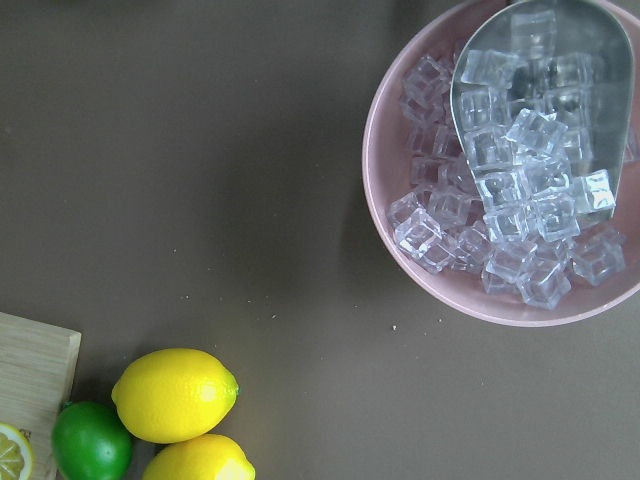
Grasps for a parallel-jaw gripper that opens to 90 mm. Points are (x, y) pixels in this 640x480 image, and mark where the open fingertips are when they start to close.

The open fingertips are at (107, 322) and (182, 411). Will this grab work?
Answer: No

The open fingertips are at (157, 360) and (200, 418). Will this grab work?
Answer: No

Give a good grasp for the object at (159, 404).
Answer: [[136, 348], [221, 429]]

